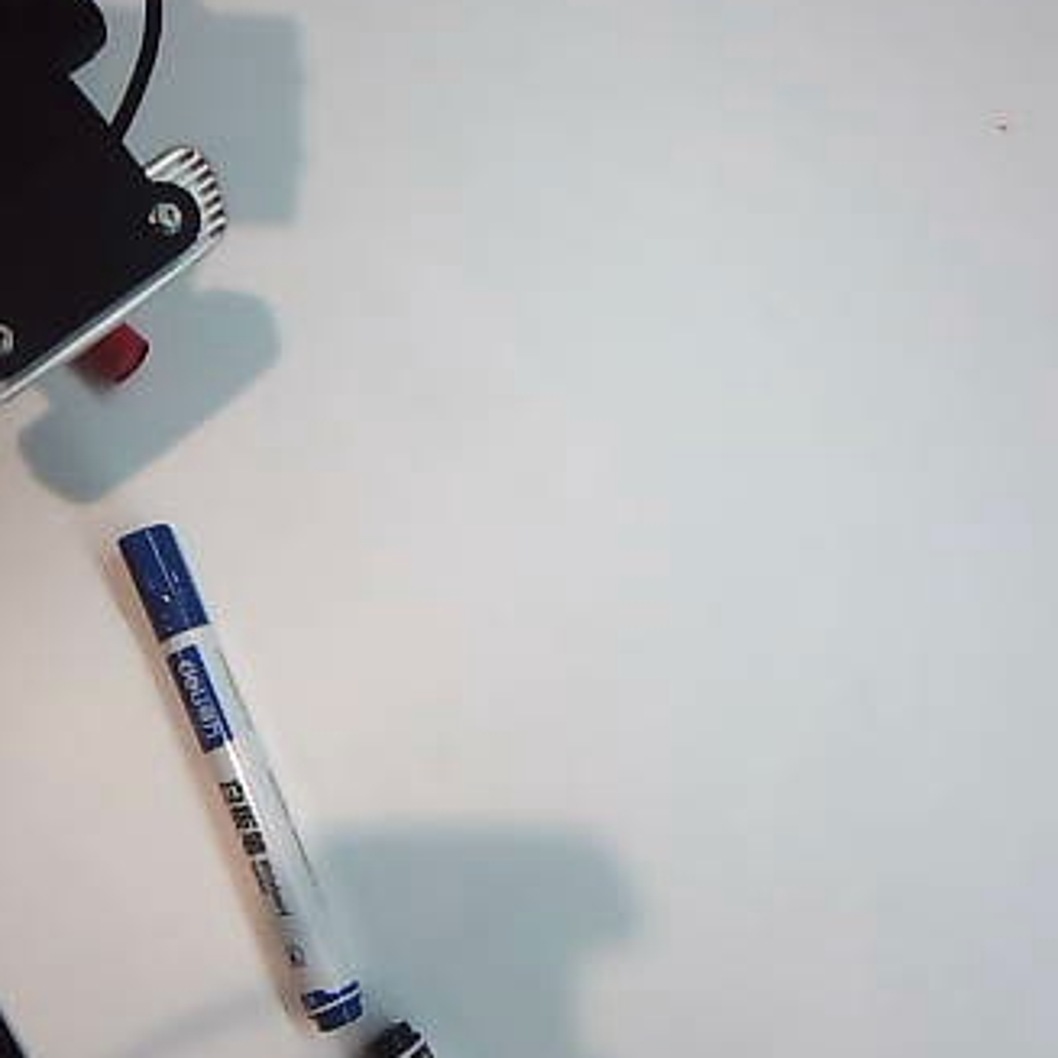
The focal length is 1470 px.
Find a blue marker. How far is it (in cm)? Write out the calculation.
Location: (328, 994)
Endpoints: (142, 528), (341, 1027)
Size in pixels = sqrt((341 - 142)^2 + (1027 - 528)^2) = 537 px
Physical size: about 14.4 cm
Depth = focal length * physical size / size in pixels = 1470 * 14.4 / 537 = 39.4 cm
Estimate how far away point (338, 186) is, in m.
0.45
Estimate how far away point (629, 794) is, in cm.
42.2
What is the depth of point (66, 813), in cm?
40.0
